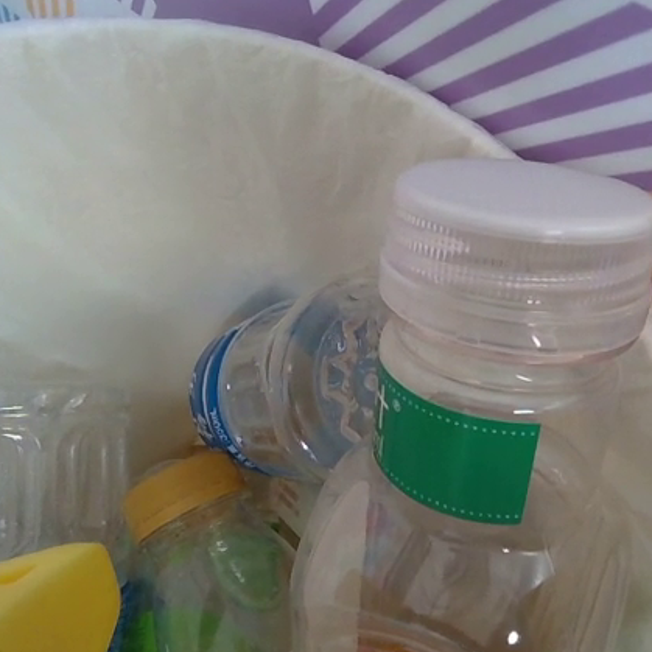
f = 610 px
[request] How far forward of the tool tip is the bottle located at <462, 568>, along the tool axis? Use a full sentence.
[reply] To be level with the bottle located at <462, 568>, the gripper must still advance 0.8 cm.
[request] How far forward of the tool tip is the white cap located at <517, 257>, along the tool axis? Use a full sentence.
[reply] To be level with the white cap located at <517, 257>, the gripper must still advance 1.7 cm.
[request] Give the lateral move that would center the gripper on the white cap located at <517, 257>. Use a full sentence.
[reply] Relative to the jaws, the side-to-side position of the white cap located at <517, 257> is 1.4 cm to the right.
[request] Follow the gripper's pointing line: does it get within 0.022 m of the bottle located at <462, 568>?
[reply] Yes.
